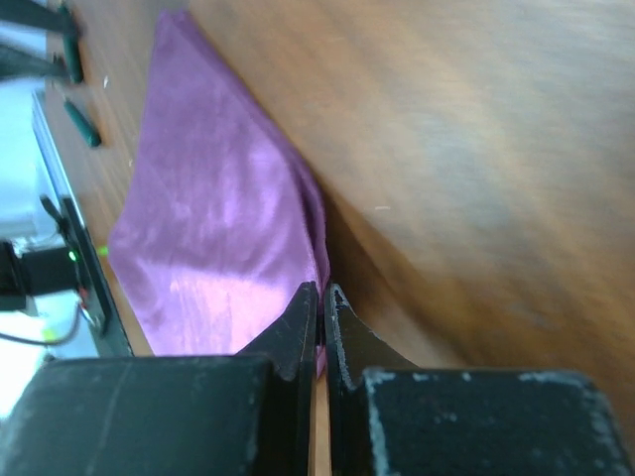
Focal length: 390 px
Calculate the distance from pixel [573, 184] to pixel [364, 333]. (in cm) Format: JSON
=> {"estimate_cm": 7.0}
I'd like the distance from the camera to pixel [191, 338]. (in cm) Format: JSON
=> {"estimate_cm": 30.1}
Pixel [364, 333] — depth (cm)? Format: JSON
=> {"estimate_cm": 9.3}
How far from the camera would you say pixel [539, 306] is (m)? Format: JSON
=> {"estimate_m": 0.116}
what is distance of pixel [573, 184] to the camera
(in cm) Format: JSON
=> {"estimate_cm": 10.5}
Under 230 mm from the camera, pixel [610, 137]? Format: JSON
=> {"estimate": true}
